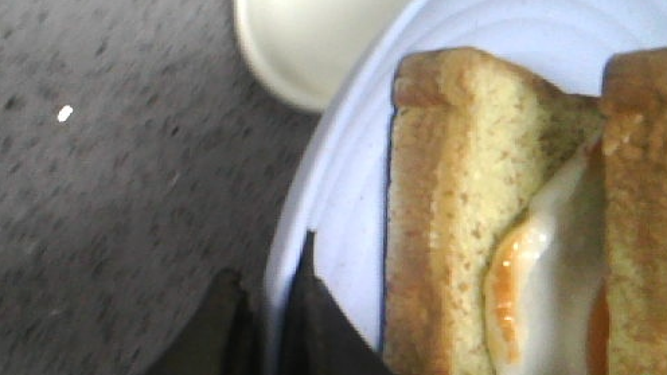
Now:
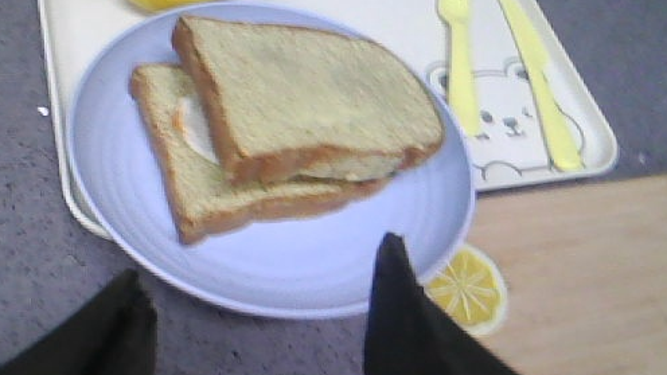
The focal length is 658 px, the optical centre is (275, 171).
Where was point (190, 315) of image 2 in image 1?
hidden
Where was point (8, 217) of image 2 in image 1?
[157, 51]
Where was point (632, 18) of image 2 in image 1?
out of view
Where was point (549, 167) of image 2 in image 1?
out of view
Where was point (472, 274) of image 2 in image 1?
out of view
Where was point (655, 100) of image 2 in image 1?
out of view
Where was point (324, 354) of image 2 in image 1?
hidden
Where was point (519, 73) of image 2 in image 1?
out of view
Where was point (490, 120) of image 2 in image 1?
out of view
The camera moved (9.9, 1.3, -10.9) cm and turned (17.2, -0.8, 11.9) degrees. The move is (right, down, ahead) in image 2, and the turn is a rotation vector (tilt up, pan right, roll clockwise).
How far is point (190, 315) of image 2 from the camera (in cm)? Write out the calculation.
Same point in image 1: hidden, so can't triangulate
Depth ~ 33.8 cm
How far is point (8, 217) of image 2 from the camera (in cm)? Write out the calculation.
Same point in image 1: (157, 51)
Lens distortion: small
With the camera's turn undone = (157, 51) rotated by (-17.2, 0.8, -11.9) degrees = (165, 275)
Disparity in x = 165 - 8 = 157 px
Pixels from centre = 165 - 275 = -110 px
Depth = (focal length * move right - pixels from centre * move ahead) / disparity = (658 * 9.9 - (-110) * (-10.9)) / 157 = (6514.2 - 1199) / 157 = 5315.2 / 157 = 33.9 cm
